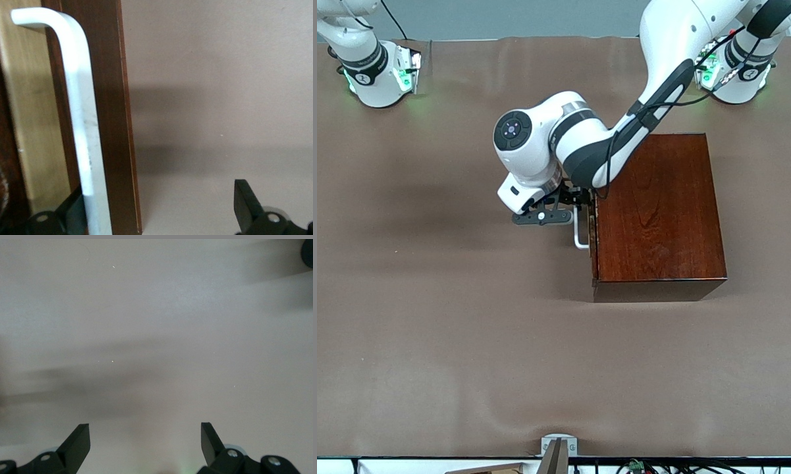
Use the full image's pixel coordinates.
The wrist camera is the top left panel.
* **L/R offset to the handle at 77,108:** left: 4.0cm
